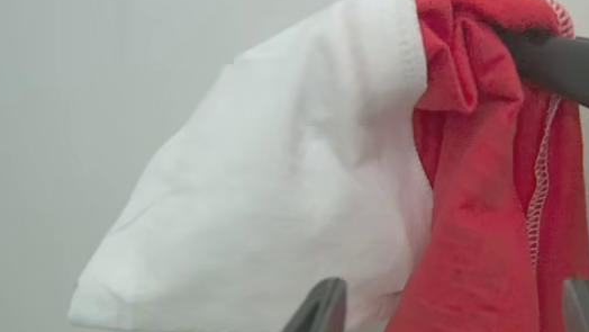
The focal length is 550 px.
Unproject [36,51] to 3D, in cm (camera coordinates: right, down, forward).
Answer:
(-20.4, -8.9, 53.9)

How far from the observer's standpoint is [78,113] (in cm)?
56.6

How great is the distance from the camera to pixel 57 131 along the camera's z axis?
0.56 metres

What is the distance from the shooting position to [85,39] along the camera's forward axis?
551mm

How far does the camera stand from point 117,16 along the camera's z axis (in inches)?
21.89

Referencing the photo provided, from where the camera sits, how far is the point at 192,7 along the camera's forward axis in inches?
22.88

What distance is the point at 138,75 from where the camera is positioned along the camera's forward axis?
57.9 cm

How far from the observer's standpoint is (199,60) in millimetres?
597

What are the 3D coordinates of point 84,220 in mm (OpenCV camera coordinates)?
(-197, 56, 596)

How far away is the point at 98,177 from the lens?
589mm

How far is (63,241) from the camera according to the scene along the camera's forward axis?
0.59 meters

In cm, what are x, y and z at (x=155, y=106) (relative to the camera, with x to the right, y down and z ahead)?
(-12.6, -5.3, 59.3)
